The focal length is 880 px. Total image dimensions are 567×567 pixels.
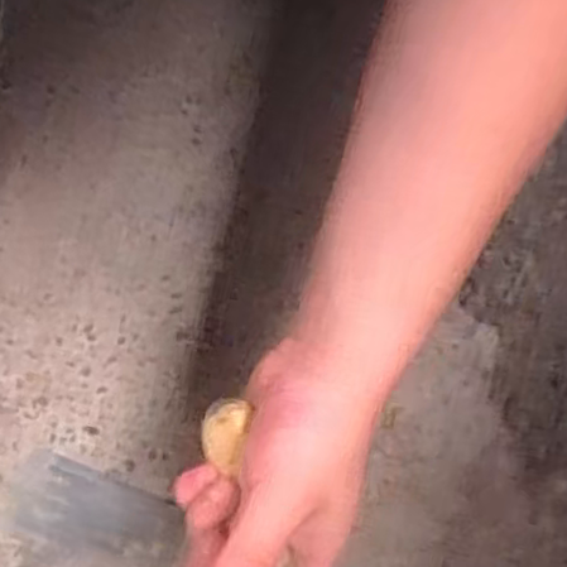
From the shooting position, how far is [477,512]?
637 millimetres

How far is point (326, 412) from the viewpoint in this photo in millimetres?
378

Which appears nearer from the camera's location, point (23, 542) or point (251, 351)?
point (23, 542)

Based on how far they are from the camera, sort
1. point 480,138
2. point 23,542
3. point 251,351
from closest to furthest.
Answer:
point 480,138 < point 23,542 < point 251,351

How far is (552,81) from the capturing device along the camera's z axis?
0.410 m

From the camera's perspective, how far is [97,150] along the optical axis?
70.8 cm

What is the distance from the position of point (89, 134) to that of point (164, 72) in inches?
3.21

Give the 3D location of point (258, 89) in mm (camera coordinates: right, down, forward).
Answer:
(-23, -153, 747)

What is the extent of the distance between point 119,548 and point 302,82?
397 mm

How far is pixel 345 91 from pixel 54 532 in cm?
41.2

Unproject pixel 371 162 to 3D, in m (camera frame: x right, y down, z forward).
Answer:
(0.038, -0.052, 0.413)

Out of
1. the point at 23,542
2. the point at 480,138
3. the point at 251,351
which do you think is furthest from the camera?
the point at 251,351

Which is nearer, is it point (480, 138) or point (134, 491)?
point (480, 138)

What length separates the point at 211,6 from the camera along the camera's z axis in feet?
2.515

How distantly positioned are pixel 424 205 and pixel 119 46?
1.401 feet

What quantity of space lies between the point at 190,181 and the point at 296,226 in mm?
92

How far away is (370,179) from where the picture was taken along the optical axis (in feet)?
1.351

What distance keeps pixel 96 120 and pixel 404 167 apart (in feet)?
1.246

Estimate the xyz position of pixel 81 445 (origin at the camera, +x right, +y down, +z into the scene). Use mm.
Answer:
(-148, 118, 627)

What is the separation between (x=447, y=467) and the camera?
25.55 inches

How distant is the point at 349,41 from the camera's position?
29.64 inches

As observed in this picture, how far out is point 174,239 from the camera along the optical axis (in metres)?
0.694
